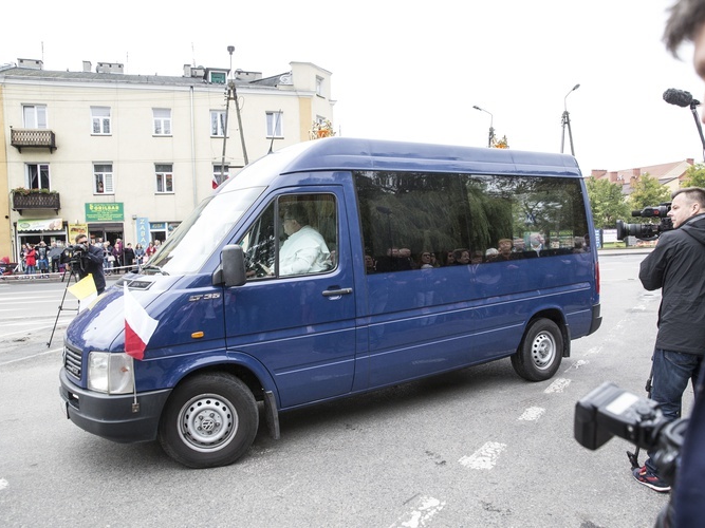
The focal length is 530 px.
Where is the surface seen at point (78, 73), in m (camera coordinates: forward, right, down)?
(34.66, -17.65, -12.32)

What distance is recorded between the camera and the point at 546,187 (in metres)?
6.60

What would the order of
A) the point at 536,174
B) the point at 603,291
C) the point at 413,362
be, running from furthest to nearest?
1. the point at 603,291
2. the point at 536,174
3. the point at 413,362

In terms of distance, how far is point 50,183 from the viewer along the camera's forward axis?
1255 inches

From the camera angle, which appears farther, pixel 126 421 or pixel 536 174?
pixel 536 174

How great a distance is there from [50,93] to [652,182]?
72.1 m

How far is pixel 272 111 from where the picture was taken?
34.8m

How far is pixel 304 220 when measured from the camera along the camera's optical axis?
4.71 metres

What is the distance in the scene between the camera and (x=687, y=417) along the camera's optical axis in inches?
33.2

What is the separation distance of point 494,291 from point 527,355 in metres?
1.02

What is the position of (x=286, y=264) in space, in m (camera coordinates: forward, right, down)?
(4.55, -0.56, 0.00)

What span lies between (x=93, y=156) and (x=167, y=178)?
4325 millimetres

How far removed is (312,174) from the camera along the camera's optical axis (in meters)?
4.72

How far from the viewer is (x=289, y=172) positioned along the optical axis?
4.61m

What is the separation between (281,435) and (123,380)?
1.63 metres

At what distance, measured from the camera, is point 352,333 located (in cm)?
480

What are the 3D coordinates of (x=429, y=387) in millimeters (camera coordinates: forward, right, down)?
(6350, 933, 1485)

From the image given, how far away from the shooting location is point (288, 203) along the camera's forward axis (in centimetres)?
460

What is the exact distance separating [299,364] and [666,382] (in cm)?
281

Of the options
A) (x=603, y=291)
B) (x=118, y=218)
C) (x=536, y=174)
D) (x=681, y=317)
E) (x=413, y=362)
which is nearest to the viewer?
(x=681, y=317)

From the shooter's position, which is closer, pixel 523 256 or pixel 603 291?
pixel 523 256

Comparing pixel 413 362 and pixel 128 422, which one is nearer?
pixel 128 422

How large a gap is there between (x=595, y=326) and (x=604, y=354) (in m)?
1.11
